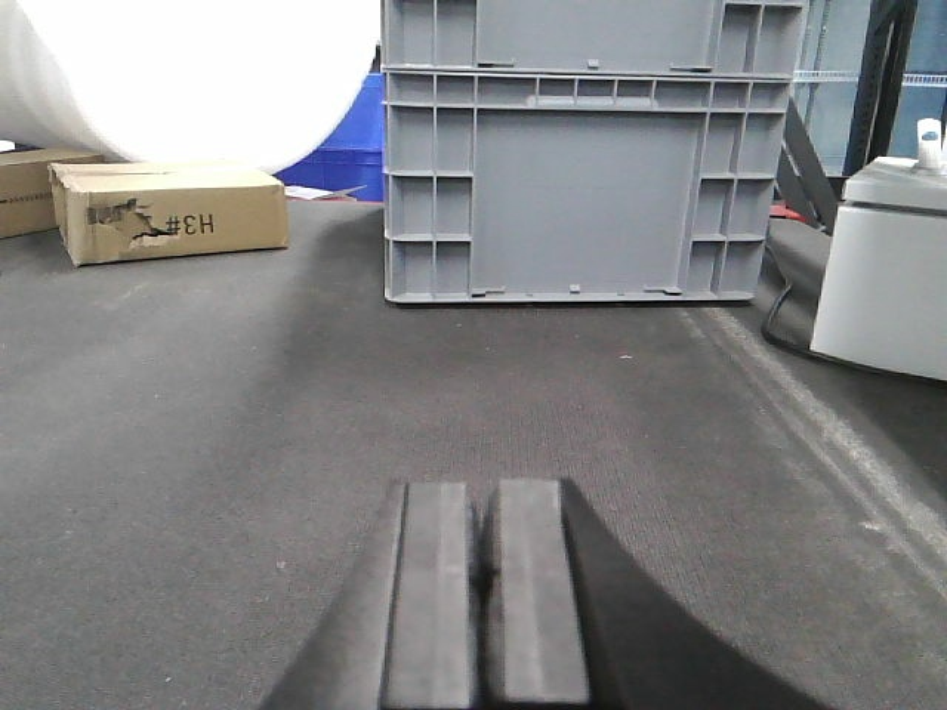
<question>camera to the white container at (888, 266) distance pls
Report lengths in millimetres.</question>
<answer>584 millimetres.</answer>
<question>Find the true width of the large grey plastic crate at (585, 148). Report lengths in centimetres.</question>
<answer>21.9 centimetres.</answer>
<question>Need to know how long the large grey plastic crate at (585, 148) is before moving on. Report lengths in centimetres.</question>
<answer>38.8 centimetres.</answer>
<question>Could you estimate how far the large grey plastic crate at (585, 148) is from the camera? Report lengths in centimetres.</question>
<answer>72.1 centimetres.</answer>
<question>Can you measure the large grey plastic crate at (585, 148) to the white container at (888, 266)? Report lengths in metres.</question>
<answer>0.288 metres.</answer>
